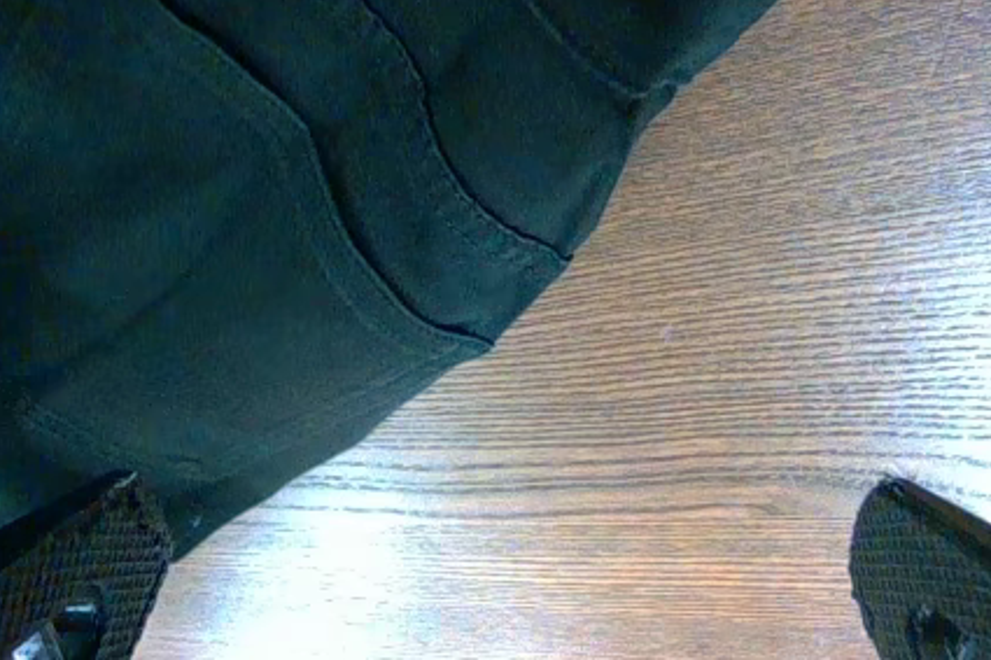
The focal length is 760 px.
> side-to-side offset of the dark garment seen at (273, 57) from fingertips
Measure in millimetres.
62 to the left
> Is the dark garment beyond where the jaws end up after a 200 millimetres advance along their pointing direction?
No
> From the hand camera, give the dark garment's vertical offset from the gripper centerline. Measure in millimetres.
32 up
